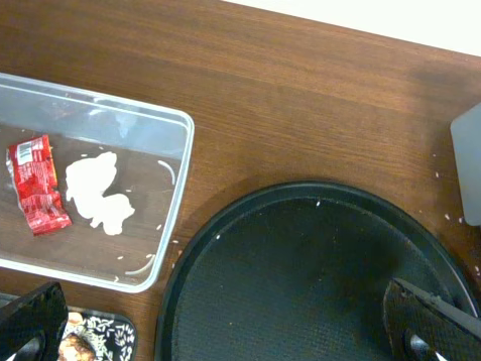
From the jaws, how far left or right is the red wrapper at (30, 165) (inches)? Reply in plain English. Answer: Lining my fingers up with the red wrapper at (30, 165) takes a sideways move of 9.3 inches left.
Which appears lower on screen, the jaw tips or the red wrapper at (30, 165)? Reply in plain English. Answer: In the image, the jaw tips appear lower than the red wrapper at (30, 165).
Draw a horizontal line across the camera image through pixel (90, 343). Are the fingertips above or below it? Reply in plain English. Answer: The fingertips appear above pixel (90, 343) in the camera image.
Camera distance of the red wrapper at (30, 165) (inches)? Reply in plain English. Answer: The picture puts the red wrapper at (30, 165) at a depth of 15.4 inches.
